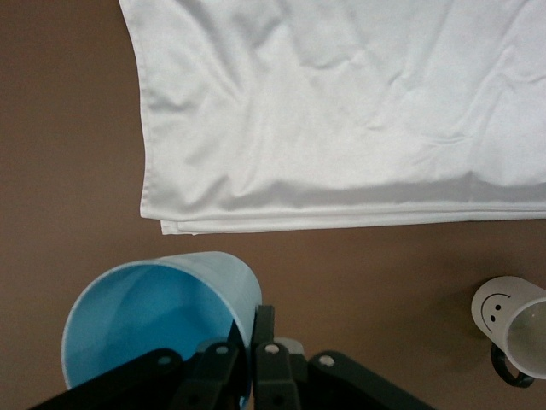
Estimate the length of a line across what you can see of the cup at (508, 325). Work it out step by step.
Physical span ≈ 13.0 cm
Endpoints: (508, 276), (508, 383)
Span in the image = 383 - 276 = 107 px
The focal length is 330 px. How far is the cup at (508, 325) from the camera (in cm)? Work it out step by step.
Distance = focal length · physical span / span in the image = 330 · 13.0 / 107 = 40.1 cm
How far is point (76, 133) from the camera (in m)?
0.469
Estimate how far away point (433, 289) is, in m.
0.446
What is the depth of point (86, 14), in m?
0.447
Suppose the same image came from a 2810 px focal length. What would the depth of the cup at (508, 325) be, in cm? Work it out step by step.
Distance = focal length · physical span / span in the image = 2810 · 13.0 / 107 = 341.4 cm
